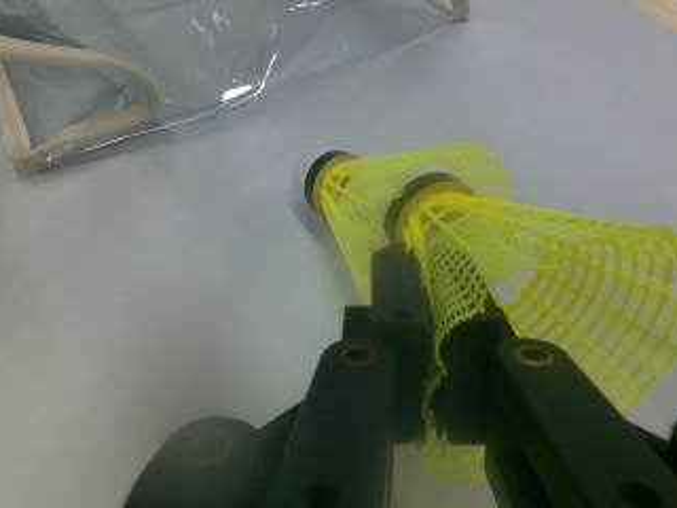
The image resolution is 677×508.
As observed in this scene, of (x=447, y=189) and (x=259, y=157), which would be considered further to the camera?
(x=259, y=157)

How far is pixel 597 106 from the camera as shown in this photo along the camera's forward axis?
21.5 cm

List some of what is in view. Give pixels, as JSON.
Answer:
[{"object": "skirt", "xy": [563, 286]}]

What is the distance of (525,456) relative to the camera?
63 mm

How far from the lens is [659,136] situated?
20.2cm

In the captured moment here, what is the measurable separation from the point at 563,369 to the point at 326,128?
0.18 m

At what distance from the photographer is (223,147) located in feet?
0.73

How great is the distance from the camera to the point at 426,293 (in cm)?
8.9

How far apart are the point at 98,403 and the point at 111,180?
0.10 meters

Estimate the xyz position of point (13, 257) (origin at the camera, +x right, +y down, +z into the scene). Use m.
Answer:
(-0.131, 0.001, 0.196)

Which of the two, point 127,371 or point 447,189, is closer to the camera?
point 447,189

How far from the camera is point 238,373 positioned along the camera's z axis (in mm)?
160

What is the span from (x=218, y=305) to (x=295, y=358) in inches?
1.44

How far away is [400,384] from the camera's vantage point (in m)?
0.08

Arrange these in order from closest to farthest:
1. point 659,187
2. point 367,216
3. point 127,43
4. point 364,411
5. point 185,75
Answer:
point 364,411
point 367,216
point 659,187
point 185,75
point 127,43

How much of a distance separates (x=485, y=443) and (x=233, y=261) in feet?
0.43

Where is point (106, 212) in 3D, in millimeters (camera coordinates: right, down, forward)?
(-98, -18, 205)

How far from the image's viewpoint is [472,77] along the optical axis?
0.23 m
